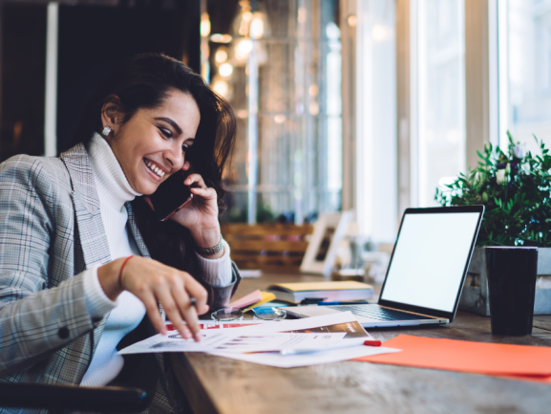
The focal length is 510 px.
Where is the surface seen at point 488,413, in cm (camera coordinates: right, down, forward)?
(20, 20, 49)

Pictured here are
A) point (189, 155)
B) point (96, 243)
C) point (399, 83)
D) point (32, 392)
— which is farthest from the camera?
point (399, 83)

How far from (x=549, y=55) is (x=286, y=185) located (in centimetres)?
210

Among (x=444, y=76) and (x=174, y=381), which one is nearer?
(x=174, y=381)

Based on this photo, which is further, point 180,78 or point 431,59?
point 431,59

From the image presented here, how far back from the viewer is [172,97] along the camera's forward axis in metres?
1.30

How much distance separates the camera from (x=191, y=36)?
3285 millimetres

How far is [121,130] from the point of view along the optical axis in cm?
126

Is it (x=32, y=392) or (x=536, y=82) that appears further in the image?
(x=536, y=82)

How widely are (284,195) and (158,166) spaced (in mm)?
2125

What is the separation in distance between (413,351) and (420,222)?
541mm

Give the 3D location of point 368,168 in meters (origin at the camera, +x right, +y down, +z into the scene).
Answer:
(0.53, -0.22, 2.93)

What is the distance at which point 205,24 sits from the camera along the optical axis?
3.30m

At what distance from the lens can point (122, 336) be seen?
3.76 ft

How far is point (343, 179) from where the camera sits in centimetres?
321

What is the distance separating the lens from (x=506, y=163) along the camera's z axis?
48.6 inches

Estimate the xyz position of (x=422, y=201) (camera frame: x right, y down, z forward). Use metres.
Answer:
(0.63, -0.02, 2.20)

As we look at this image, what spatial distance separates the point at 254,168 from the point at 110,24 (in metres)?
1.32

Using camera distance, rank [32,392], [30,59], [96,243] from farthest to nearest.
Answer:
1. [30,59]
2. [96,243]
3. [32,392]

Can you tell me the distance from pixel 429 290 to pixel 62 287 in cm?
73

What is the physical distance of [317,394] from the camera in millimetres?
554

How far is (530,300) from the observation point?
0.88 m

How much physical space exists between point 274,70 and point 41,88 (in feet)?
4.79
